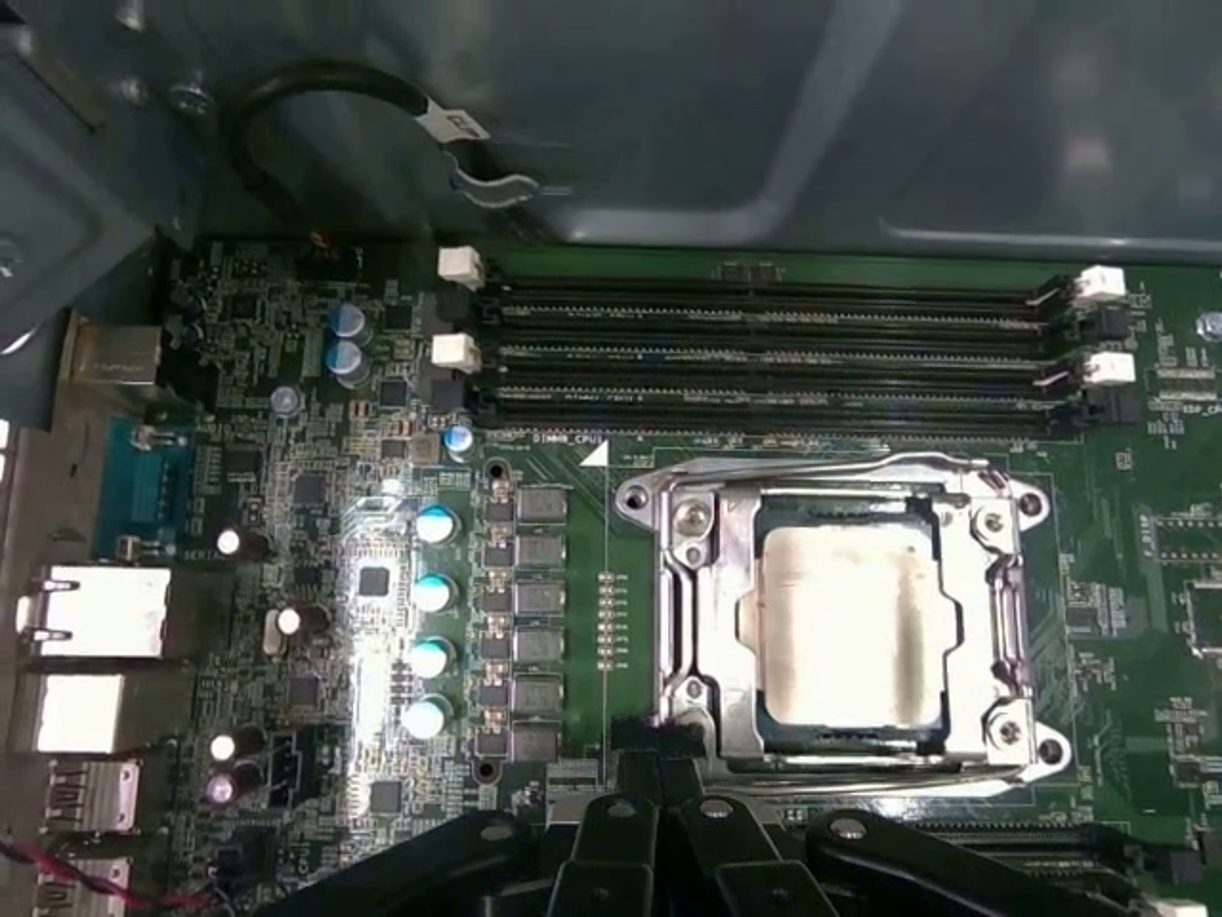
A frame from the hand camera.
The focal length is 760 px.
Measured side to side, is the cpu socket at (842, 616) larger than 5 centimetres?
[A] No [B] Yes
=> B
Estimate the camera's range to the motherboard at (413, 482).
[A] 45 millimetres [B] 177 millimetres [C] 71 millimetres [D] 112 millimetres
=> B
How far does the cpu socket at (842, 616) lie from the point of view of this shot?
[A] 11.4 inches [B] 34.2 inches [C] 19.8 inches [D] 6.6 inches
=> D
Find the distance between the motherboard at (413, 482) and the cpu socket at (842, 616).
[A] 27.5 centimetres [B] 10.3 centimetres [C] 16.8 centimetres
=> B
